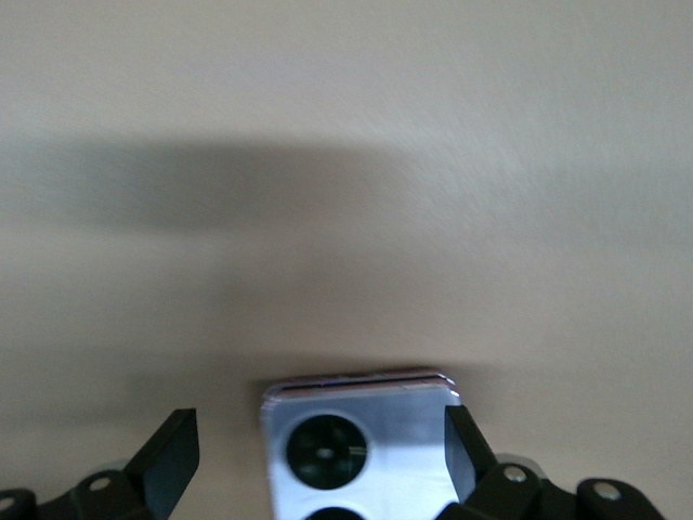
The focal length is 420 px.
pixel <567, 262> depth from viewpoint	165 millimetres.
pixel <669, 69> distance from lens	152 millimetres.
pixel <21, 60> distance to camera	145 millimetres.
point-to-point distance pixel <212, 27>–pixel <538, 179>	130 millimetres.
